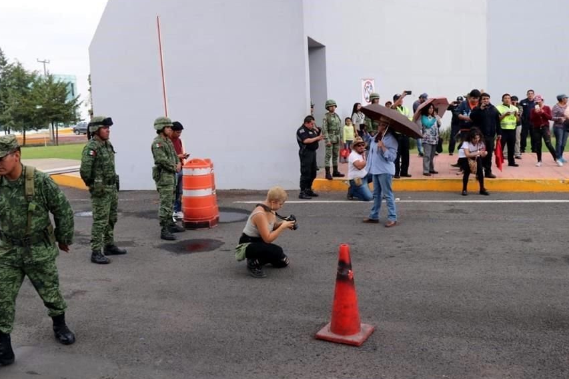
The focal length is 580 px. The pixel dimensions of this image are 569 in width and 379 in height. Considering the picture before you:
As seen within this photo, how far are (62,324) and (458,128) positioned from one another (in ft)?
43.4

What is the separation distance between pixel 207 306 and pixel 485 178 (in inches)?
330

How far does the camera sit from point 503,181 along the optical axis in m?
11.9

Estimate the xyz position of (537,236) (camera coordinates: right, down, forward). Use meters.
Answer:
(3.52, 0.66, 8.03)

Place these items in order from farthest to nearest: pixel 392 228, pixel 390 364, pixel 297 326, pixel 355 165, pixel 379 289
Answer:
pixel 355 165, pixel 392 228, pixel 379 289, pixel 297 326, pixel 390 364

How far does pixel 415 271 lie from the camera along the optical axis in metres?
6.63

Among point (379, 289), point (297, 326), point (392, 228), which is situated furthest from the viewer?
point (392, 228)

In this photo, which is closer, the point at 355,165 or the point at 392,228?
the point at 392,228

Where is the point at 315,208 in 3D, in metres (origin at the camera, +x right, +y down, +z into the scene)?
(0.59, 0.36, 10.81)

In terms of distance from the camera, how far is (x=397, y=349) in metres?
4.56

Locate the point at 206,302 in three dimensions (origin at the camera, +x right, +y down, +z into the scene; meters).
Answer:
(-0.79, 1.15, 5.83)

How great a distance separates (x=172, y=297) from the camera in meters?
6.05

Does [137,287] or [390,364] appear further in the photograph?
[137,287]

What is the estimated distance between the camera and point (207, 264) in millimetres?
7248

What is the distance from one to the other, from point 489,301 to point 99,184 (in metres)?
4.84

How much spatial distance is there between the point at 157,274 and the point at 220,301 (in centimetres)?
139

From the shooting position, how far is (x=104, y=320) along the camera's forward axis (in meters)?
5.42

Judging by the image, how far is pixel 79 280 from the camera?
6.76 meters

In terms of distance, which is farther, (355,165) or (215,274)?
(355,165)

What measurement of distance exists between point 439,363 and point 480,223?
5142mm

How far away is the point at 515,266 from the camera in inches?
262

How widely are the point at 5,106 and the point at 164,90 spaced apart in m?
40.7

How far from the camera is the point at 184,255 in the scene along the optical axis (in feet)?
25.5
